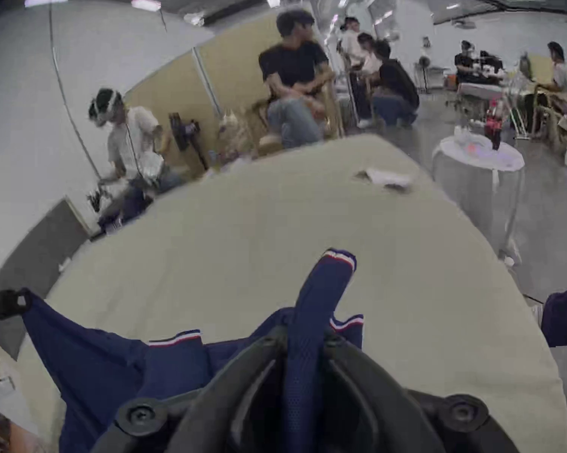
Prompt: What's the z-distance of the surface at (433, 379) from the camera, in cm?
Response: Maybe 13.4 cm.

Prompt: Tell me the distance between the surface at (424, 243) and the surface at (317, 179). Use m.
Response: About 0.329 m.

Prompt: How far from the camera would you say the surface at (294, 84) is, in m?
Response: It's about 1.188 m away.

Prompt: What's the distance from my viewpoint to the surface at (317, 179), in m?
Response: About 0.540 m.

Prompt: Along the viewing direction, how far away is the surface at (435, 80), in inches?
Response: It's 181.9 in away.

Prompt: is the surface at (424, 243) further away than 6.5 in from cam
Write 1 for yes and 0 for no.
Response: 1

